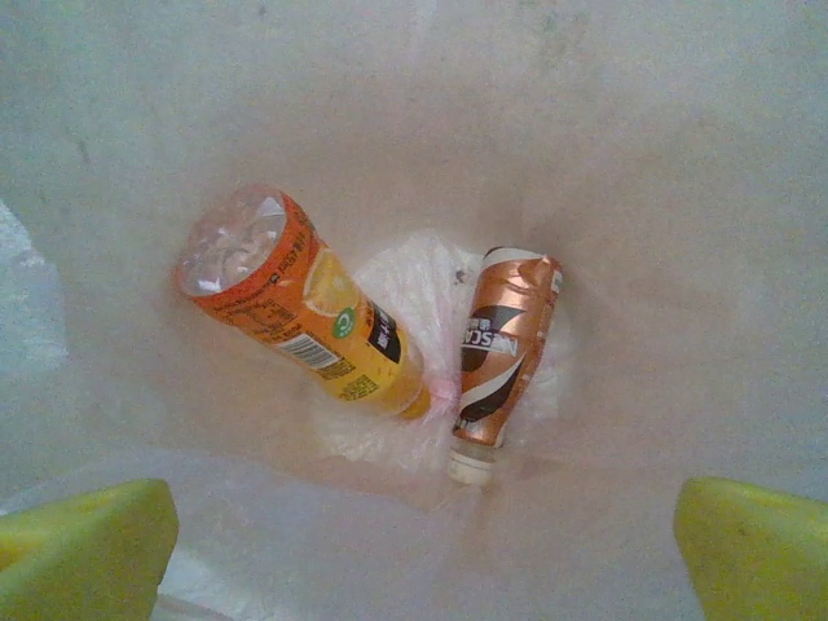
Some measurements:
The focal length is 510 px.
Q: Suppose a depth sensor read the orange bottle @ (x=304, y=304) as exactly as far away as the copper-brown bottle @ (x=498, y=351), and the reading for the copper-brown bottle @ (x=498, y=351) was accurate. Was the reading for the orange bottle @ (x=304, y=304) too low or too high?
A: too high
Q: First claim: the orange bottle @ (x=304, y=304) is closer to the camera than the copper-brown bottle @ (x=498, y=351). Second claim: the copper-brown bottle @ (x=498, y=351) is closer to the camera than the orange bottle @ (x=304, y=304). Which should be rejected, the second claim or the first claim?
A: the second claim
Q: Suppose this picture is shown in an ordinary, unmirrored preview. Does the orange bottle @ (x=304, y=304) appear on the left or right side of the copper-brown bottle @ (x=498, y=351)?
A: left
